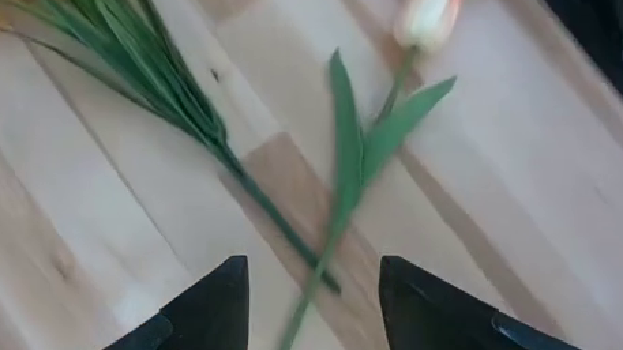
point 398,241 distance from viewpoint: 25 centimeters
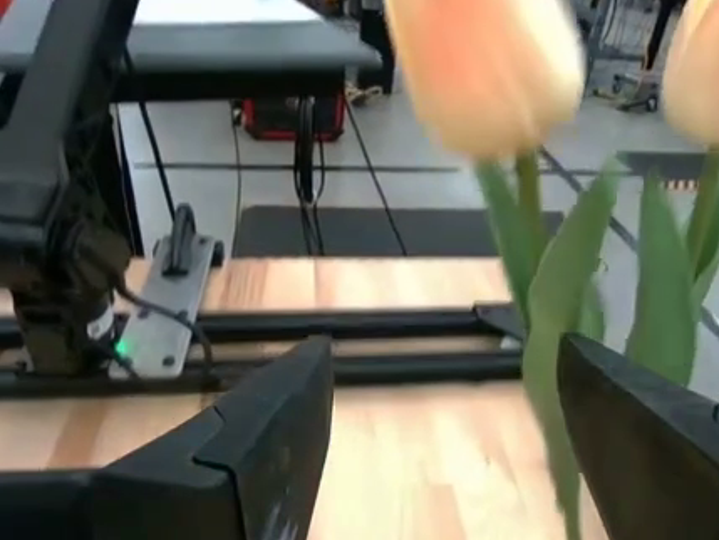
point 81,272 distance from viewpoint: 35 centimeters
